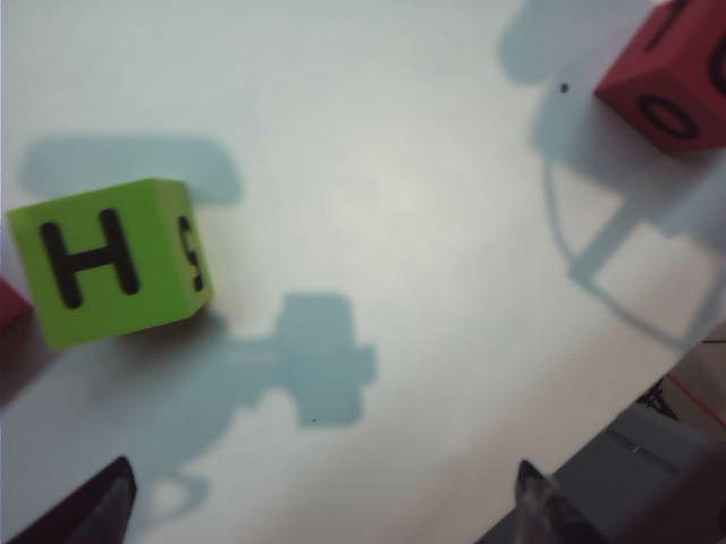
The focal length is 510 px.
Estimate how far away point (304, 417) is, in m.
0.250
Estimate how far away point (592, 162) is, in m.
0.252
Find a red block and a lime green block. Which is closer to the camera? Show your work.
Red block: at (666, 82), depth ≈ 20.3 cm
Lime green block: at (115, 263), depth ≈ 18.2 cm
Comparison: 18.2 < 20.3
Closer: lime green block
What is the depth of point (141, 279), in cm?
18.3
